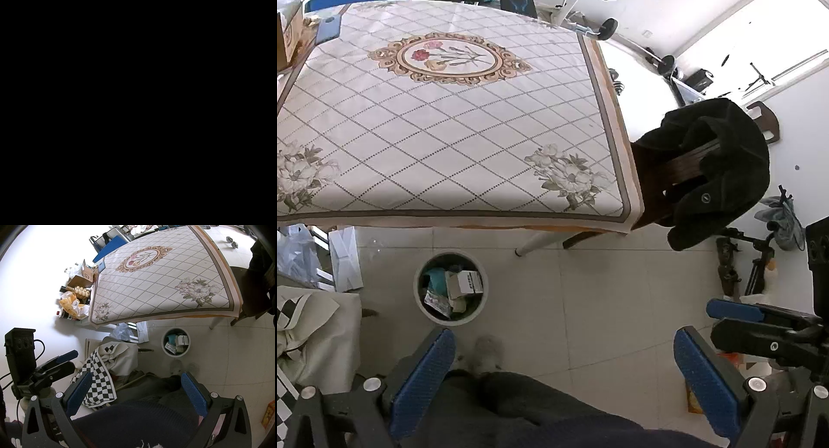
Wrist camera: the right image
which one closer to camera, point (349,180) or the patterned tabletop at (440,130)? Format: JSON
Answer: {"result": "point (349,180)"}
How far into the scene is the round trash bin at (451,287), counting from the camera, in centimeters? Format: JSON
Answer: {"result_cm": 81.8}
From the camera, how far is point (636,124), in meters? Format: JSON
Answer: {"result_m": 1.981}
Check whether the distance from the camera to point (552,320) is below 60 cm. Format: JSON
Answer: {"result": false}
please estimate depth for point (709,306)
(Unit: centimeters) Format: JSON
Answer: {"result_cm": 21.0}
